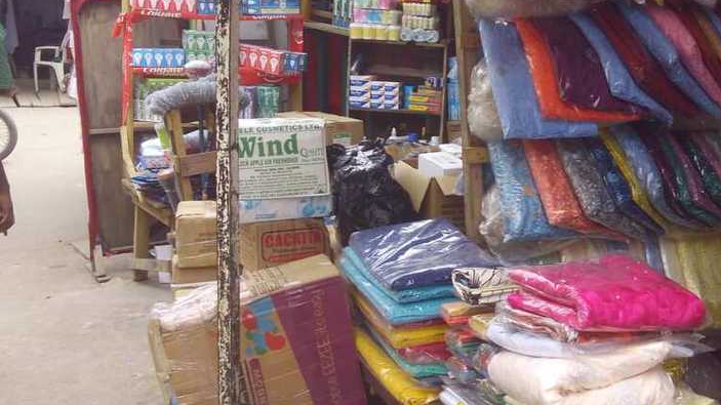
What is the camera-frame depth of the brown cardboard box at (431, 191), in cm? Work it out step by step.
Edge pixels: (392, 176), (464, 221)
Physical span across the view ~ 35.4 cm
Apparent span = sqrt((464 - 392)**2 + (221 - 176)**2) = 85 px
Focal length ~ 880 px
Distance from the camera = focal length * physical span / apparent span = 880 * 35.4 / 85 = 366.5 cm
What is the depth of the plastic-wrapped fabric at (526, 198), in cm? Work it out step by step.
Edge pixels: (511, 141), (533, 240)
Physical span across the view ~ 32.5 cm
Apparent span = sqrt((533 - 511)**2 + (240 - 141)**2) = 101 px
Distance from the camera = focal length * physical span / apparent span = 880 * 32.5 / 101 = 283.2 cm
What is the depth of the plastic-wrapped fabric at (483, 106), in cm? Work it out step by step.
Edge pixels: (476, 64), (495, 142)
Physical span across the view ~ 26.1 cm
Apparent span = sqrt((495 - 476)**2 + (142 - 64)**2) = 80 px
Distance from the camera = focal length * physical span / apparent span = 880 * 26.1 / 80 = 287.1 cm
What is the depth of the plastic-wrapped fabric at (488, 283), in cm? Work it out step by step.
Edge pixels: (453, 288), (517, 285)
Physical span across the view ~ 18.2 cm
Apparent span = sqrt((517 - 453)**2 + (288 - 285)**2) = 64 px
Distance from the camera = focal length * physical span / apparent span = 880 * 18.2 / 64 = 250.2 cm
